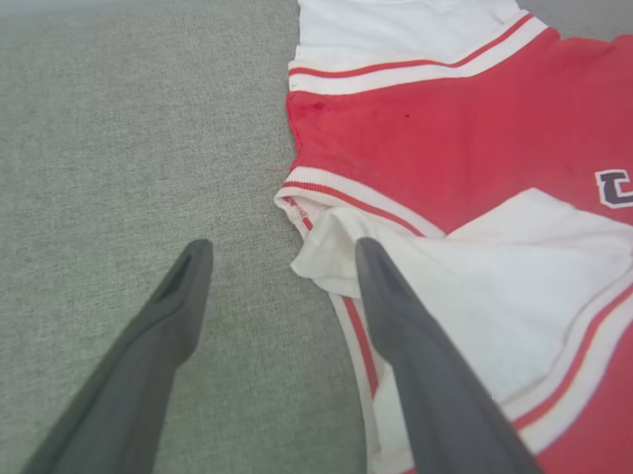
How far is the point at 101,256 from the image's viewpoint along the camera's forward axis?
15.4cm

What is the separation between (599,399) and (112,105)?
0.865 ft

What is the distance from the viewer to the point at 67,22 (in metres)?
0.230

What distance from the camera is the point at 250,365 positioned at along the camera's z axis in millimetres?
143

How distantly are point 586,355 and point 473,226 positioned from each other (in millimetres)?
66

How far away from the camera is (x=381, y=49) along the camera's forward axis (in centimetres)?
21.9

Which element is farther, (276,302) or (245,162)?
(245,162)

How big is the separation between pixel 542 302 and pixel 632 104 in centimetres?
17.4

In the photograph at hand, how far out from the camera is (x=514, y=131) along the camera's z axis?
0.664ft

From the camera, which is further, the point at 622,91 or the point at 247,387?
the point at 622,91

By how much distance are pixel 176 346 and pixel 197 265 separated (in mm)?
21

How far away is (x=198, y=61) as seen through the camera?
215 mm

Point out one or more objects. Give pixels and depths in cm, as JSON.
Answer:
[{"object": "garment", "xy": [494, 140], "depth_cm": 19.7}]

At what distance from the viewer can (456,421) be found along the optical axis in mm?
62

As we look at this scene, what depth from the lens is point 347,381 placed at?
14.5cm

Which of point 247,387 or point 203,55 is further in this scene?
point 203,55

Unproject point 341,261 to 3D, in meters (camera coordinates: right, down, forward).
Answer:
(0.010, 0.010, 0.152)

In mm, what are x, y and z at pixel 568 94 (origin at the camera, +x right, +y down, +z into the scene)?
(154, -87, 222)
